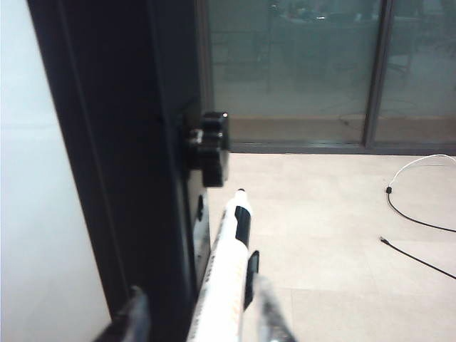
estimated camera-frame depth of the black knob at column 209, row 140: 9.6 cm
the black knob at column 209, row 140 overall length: 2.3 cm
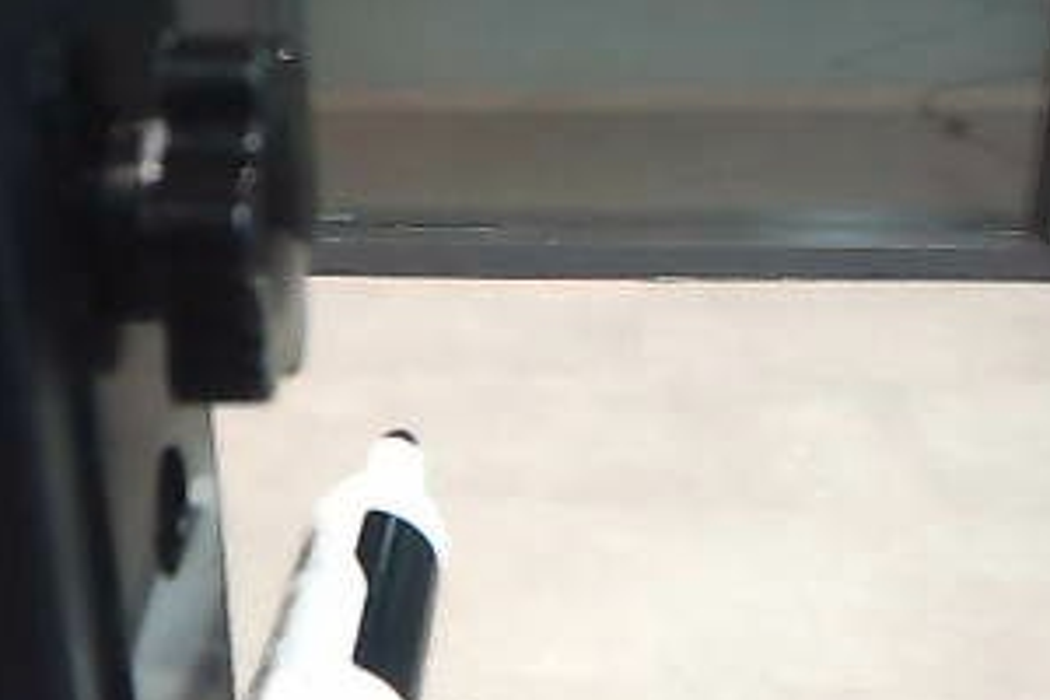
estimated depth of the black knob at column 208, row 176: 9.2 cm
